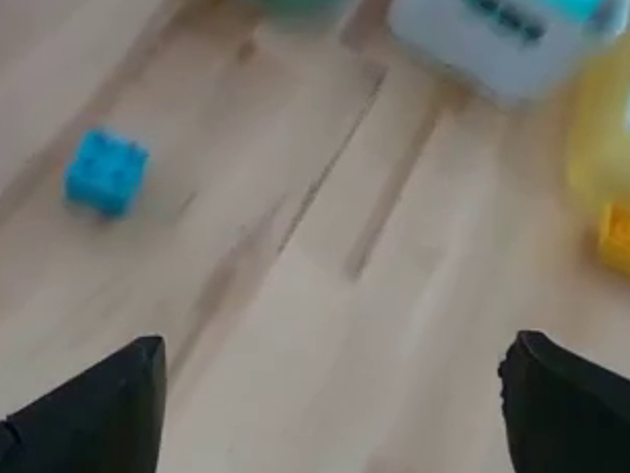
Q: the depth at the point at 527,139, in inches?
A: Approximately 18 in.
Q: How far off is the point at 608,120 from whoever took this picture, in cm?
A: Approximately 43 cm.
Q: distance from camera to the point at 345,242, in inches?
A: Approximately 15 in.
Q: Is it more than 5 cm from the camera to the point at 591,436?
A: Yes.
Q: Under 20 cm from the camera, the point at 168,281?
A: No.
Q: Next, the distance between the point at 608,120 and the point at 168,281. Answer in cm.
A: Approximately 29 cm.
